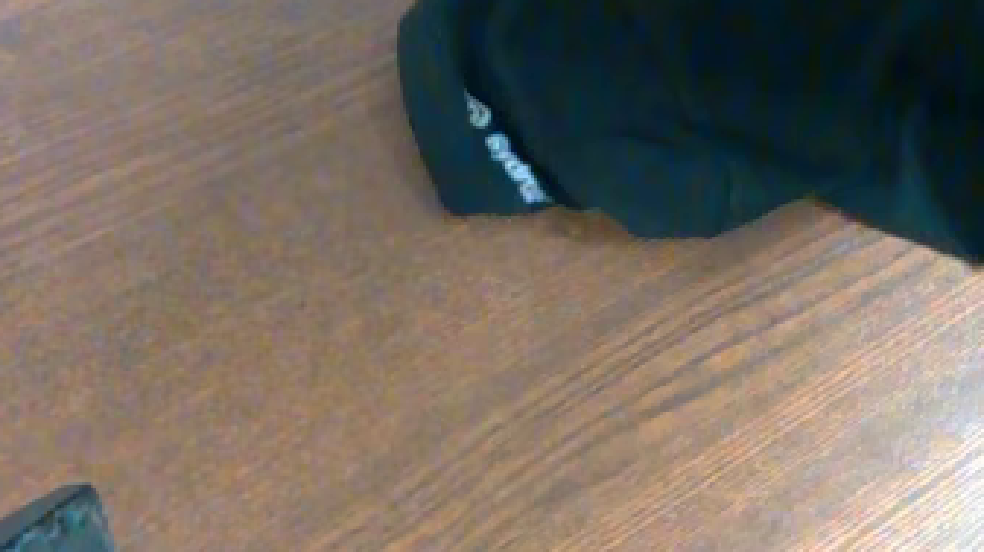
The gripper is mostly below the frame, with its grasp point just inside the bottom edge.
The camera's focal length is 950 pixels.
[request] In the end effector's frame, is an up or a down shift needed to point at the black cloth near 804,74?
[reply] down
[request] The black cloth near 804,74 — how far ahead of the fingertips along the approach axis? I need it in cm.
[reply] 25.5 centimetres
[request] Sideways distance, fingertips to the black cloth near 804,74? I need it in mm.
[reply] 79 millimetres to the right
